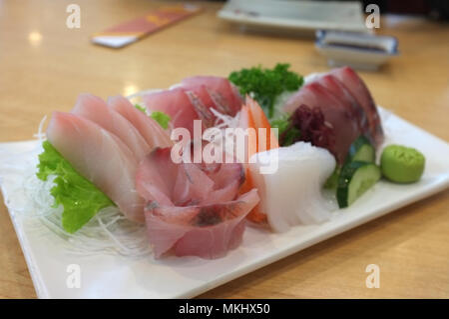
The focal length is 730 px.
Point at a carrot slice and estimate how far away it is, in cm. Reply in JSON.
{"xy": [260, 145], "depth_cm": 42.2}
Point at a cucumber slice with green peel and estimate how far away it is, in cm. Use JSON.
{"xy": [355, 181], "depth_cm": 44.0}
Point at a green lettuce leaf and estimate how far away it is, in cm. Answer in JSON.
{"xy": [70, 190], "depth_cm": 39.4}
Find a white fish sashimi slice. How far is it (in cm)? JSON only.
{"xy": [98, 159], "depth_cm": 39.9}
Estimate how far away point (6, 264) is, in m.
0.385
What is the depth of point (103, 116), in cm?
41.5
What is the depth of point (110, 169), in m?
0.396
